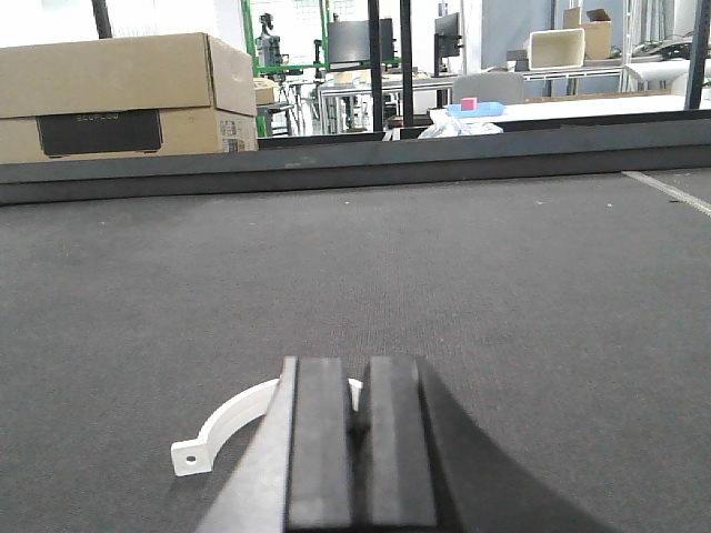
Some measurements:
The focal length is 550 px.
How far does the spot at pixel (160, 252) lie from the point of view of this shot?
74.3 centimeters
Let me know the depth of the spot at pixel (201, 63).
98.9 centimeters
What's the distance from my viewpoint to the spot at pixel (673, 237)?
64.5 centimeters
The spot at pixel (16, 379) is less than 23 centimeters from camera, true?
no
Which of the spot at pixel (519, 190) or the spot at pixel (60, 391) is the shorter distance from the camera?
the spot at pixel (60, 391)
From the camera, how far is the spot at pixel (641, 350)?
42.3 centimeters
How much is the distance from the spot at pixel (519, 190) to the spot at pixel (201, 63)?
59.8 centimeters
